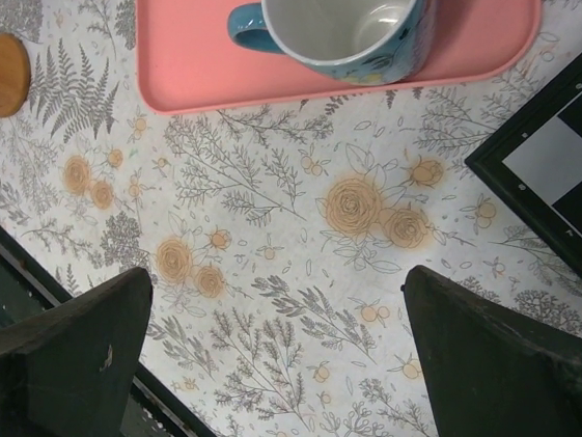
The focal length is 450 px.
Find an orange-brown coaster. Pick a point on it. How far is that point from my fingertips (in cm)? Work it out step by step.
Where the fingertips would meet: pixel (277, 275), depth ≈ 14.9 cm
Orange-brown coaster: pixel (2, 63), depth ≈ 48.8 cm
Forward = object depth - fingertip depth = 48.8 - 14.9 = 33.9 cm
Right of the fingertips ≈ -30.5 cm
Down from the fingertips ≈ -19.0 cm
Straight-line distance = √(forward² + right² + down²) = √(33.9² + (-30.5)² + (-19.0)²) = 49.4 cm
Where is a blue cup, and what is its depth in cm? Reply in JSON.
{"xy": [341, 17], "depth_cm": 29.2}
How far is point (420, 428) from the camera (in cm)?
30.9
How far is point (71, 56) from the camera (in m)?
0.447
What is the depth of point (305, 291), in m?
0.344
